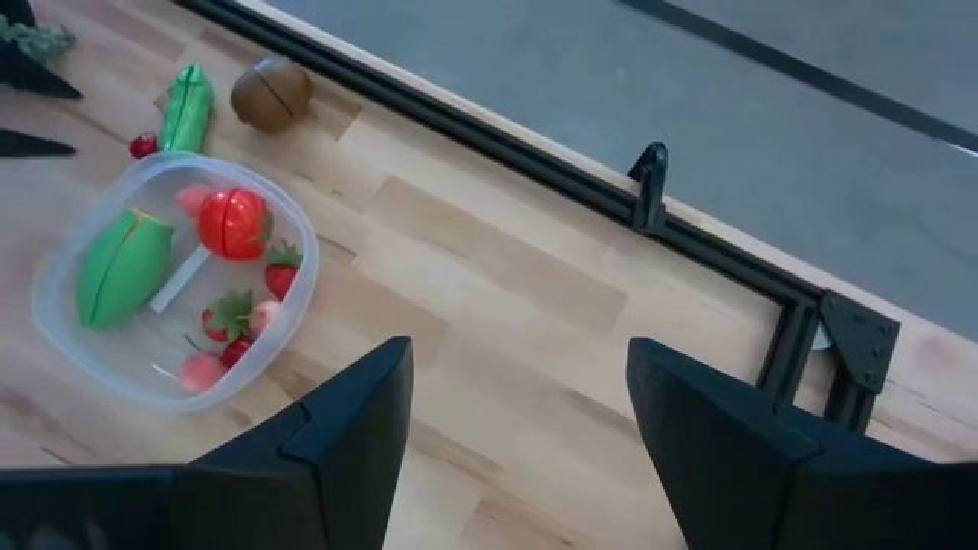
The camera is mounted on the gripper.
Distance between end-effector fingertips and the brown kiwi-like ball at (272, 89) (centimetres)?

37.2

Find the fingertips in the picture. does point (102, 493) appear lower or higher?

lower

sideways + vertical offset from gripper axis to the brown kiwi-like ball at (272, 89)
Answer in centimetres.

left: 18.1, up: 5.6

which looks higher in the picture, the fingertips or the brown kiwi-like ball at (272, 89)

the brown kiwi-like ball at (272, 89)

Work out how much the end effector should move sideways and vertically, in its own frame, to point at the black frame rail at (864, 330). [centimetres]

right: 27.2, down: 11.3

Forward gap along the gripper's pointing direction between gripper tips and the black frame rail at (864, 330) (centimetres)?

23.6

